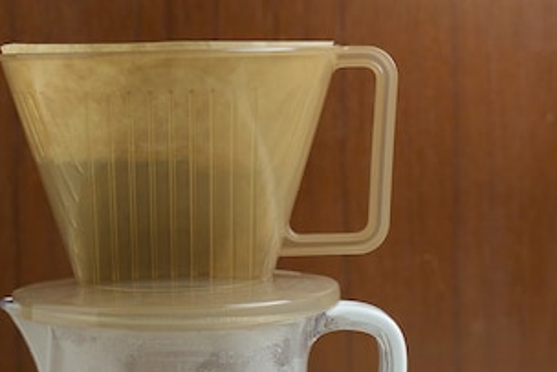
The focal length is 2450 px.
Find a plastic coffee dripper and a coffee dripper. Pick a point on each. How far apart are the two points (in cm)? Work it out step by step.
Plastic coffee dripper: at (189, 153), depth ~ 74.9 cm
Coffee dripper: at (193, 306), depth ~ 73.1 cm
Offset in the image plane ~ 4.6 cm
Depth offset = 74.9 - 73.1 = 1.8 cm
Total distance = sqrt(offset in the image plane**2 + depth offset**2) = sqrt(4.6**2 + 1.8**2) = 4.9 cm
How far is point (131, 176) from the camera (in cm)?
75.1
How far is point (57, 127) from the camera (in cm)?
76.0
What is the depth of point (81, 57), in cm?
74.6
